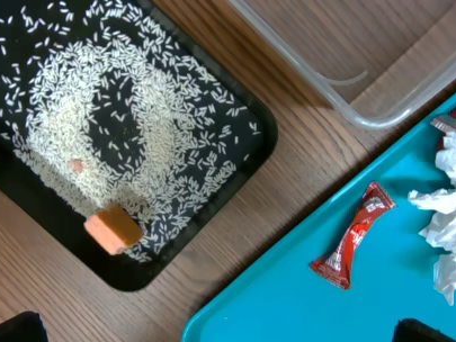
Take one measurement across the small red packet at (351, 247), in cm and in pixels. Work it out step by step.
Real size ~ 8.1 cm
Edges: (328, 280), (388, 196)
Apparent size = sqrt((388 - 328)**2 + (280 - 196)**2) = 103 px
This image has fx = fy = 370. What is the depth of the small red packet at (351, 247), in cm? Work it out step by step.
Depth = focal length * real size / apparent size = 370 * 8.1 / 103 = 29.1 cm
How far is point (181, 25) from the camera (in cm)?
28.4
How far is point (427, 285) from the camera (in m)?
0.302
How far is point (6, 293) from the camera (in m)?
0.360
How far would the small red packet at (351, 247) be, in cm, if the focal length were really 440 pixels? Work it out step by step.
Depth = focal length * real size / apparent size = 440 * 8.1 / 103 = 34.6 cm
